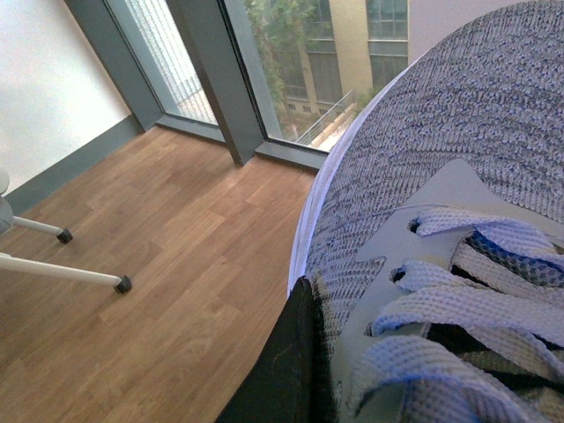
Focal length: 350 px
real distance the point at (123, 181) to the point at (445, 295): 163 cm
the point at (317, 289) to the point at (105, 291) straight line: 114 cm
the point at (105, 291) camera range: 107 cm
